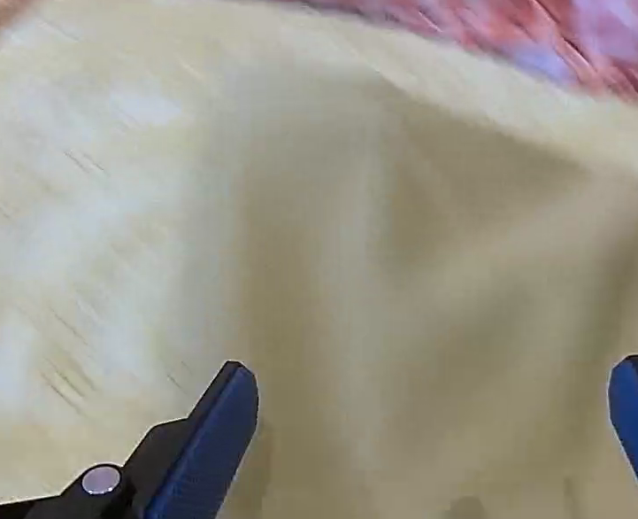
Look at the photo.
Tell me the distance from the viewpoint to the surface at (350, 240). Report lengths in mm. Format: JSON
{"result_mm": 221}
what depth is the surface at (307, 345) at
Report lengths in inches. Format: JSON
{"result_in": 7.3}
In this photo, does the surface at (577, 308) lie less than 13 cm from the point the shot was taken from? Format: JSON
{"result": false}
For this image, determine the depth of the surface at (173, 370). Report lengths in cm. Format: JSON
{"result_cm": 16.9}
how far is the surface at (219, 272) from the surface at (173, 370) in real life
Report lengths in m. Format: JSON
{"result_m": 0.044}
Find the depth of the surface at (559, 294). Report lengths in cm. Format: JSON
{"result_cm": 22.1}
